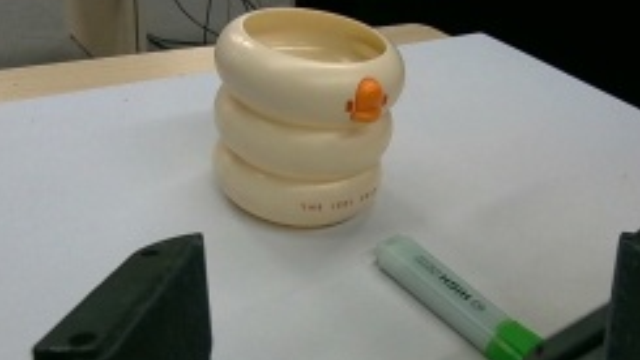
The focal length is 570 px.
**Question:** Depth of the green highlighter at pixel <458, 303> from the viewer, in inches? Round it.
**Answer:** About 11 inches from the camera.

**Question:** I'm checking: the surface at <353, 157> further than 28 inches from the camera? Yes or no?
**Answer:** No

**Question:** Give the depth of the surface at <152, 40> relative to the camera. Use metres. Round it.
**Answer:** I'd say 2.18 metres.

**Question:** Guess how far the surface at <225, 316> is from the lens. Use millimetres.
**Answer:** Close to 267 millimetres.

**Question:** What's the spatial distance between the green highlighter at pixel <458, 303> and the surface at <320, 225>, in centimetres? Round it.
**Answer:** They're about 9 centimetres apart.

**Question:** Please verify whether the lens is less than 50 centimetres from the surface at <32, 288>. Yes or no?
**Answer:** Yes

